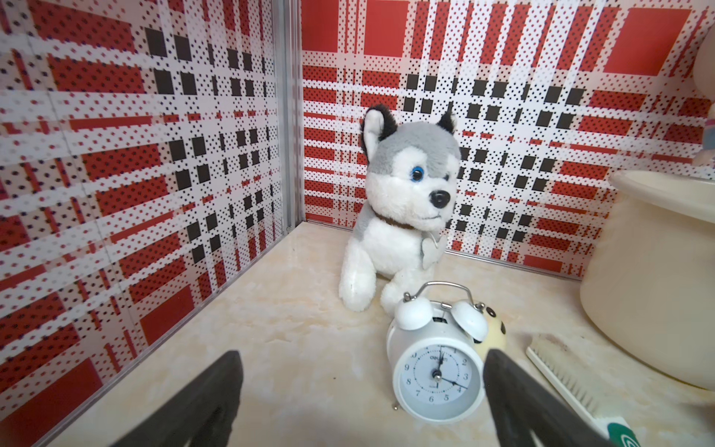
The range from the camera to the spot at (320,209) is 56.6 cm.
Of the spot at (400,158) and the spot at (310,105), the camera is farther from the spot at (310,105).
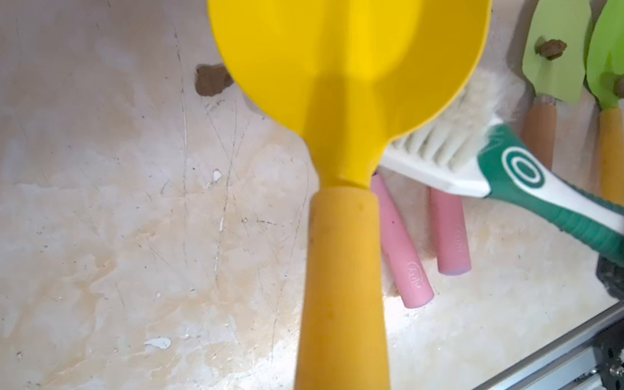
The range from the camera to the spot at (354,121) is 9.8 cm.
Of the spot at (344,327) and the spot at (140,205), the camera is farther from the spot at (140,205).
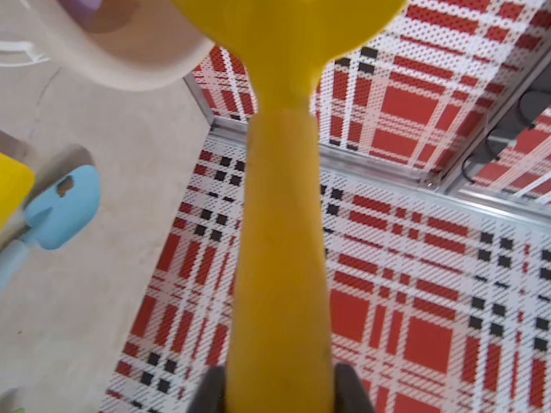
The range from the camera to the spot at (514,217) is 68.5 cm.
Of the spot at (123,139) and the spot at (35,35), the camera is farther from the spot at (123,139).
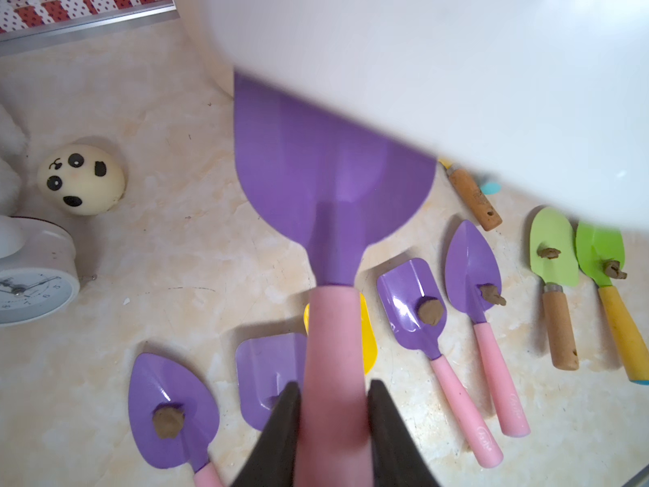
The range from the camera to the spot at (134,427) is 26.2 cm.
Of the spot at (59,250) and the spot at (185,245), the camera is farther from the spot at (185,245).
